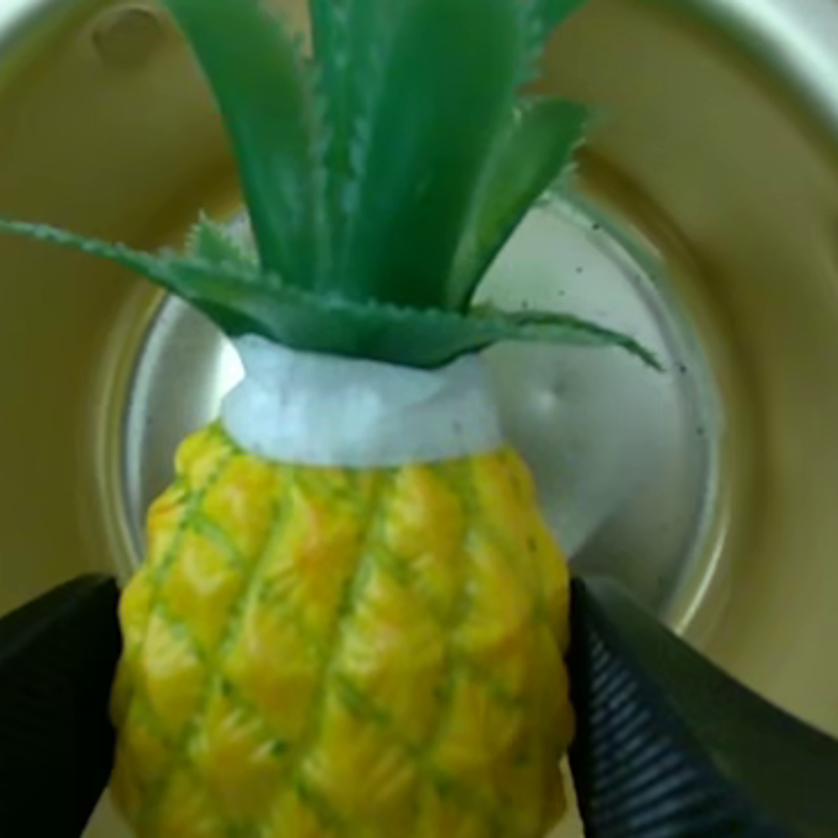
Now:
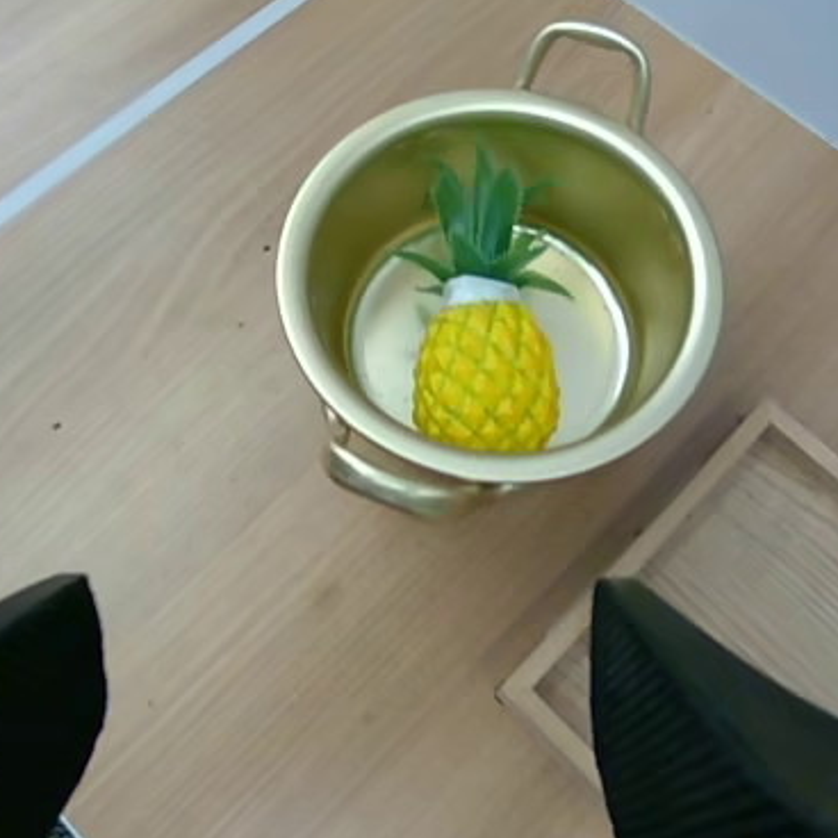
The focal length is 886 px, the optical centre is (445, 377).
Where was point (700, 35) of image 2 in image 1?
out of view
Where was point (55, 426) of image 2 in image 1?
out of view
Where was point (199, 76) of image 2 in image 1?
out of view
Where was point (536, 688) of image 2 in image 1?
out of view
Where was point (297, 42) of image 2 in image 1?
out of view
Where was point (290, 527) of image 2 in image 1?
hidden
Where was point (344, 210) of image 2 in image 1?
out of view
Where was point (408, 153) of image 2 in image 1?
[147, 31]
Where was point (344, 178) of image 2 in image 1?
out of view
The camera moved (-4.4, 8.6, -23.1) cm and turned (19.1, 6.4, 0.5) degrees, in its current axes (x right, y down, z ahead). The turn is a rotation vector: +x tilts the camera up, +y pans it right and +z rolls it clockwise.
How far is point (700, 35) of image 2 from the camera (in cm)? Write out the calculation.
In image 1: out of view, so can't triangulate
Depth by eye ≈ 45.5 cm
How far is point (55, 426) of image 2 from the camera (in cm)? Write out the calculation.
In image 1: out of view, so can't triangulate
Depth by eye ≈ 37.5 cm
